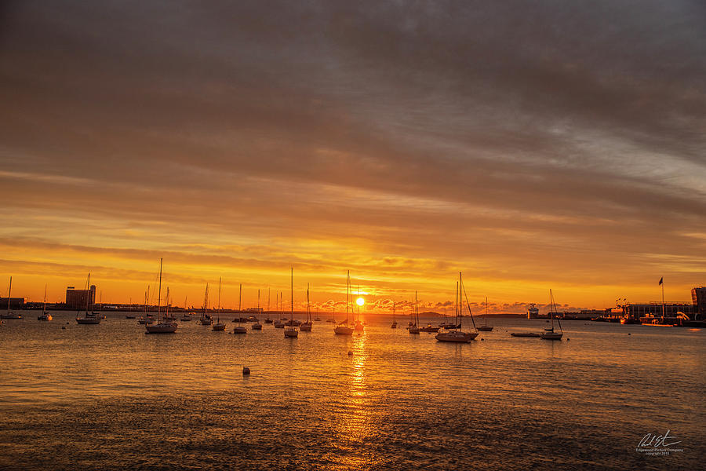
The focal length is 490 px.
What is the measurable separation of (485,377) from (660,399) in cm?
1952

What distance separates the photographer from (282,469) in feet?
87.1

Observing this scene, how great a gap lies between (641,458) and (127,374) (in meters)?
53.1

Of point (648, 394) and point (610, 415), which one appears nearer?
point (610, 415)

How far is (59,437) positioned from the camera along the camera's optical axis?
31031 mm

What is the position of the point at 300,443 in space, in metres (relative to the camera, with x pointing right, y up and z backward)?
(-3.30, -13.16, -31.05)

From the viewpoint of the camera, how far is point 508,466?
27.7m

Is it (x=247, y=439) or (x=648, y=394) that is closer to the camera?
(x=247, y=439)

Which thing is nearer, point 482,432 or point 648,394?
point 482,432

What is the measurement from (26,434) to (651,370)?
79466 mm

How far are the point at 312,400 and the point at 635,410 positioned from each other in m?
28.3

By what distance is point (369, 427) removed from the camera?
35.5 meters

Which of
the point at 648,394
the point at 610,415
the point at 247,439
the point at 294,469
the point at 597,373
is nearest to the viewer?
the point at 294,469

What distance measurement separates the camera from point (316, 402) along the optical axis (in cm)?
4400

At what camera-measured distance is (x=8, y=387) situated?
47125mm

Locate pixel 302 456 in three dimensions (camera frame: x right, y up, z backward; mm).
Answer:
(-2951, -12881, -28656)

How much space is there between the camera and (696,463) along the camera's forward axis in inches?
1132

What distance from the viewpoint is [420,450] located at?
30.2 m

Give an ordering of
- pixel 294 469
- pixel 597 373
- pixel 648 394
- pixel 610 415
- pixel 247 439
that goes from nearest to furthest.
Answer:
1. pixel 294 469
2. pixel 247 439
3. pixel 610 415
4. pixel 648 394
5. pixel 597 373

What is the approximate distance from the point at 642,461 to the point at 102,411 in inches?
1484

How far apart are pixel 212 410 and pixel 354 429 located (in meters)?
12.3

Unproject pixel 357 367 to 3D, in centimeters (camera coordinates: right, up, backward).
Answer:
(63, -1931, -7175)

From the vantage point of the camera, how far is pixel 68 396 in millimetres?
43969
